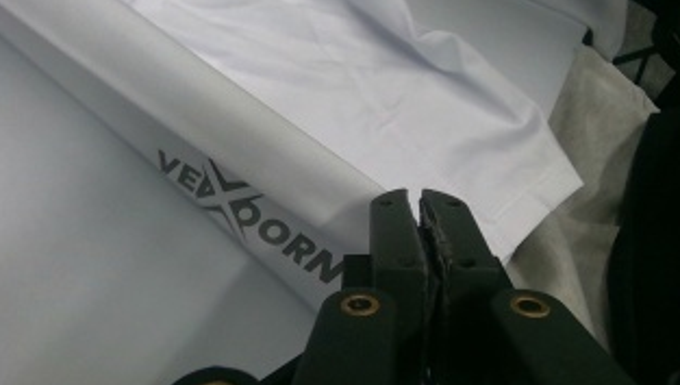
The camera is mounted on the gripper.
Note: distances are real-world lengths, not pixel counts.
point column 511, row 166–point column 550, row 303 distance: 13 centimeters
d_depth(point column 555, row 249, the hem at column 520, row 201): 9 centimeters
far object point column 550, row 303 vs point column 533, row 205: point column 533, row 205
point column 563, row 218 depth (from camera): 33 centimeters
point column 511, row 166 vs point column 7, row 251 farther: point column 511, row 166
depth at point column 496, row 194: 18 centimeters
